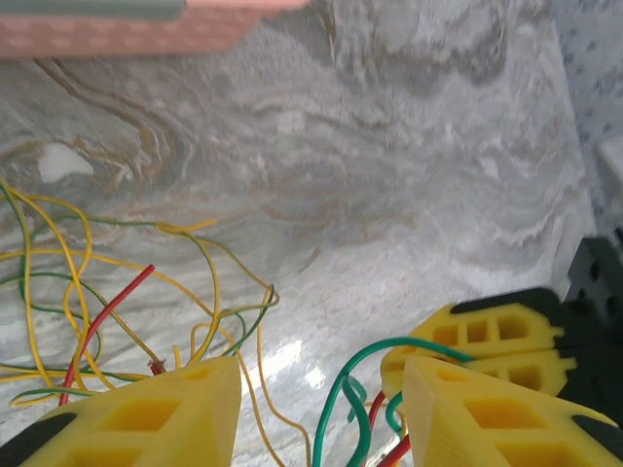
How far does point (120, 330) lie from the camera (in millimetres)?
189

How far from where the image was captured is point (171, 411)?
0.071m

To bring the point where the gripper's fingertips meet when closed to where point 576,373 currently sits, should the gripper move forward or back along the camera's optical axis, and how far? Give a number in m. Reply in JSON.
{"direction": "forward", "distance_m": 0.024}

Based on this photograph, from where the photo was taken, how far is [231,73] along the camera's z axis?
230 mm

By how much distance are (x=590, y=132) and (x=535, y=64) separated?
0.610 feet

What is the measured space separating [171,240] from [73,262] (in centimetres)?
4.7

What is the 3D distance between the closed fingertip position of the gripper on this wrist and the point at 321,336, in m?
0.169

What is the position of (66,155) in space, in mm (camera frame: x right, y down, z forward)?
(-119, -38, 180)

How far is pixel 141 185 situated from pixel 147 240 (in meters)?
0.029

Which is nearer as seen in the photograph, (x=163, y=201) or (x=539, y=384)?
(x=539, y=384)

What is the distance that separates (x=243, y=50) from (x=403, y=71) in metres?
0.145

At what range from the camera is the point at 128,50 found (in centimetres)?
18.8

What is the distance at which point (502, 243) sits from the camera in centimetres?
39.3

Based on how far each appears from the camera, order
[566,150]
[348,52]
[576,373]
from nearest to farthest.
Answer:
1. [576,373]
2. [348,52]
3. [566,150]

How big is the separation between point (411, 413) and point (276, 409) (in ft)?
0.564

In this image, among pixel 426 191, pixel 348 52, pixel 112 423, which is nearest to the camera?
pixel 112 423

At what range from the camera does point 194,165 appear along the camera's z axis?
21.4 centimetres

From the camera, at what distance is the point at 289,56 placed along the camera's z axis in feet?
0.833

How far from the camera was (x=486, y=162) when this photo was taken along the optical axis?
1.252 feet

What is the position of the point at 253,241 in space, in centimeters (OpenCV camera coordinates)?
(-3.8, 0.5, 23.3)

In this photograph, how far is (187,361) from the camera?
0.207 meters

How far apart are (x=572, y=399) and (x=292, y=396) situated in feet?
0.556

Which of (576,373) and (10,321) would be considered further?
(10,321)

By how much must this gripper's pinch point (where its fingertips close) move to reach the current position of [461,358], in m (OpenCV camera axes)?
(0.050, 0.009, 0.041)

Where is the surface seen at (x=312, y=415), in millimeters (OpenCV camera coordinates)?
(-2, 120, 252)

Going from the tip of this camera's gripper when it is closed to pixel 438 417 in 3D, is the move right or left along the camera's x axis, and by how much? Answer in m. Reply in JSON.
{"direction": "right", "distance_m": 0.020}
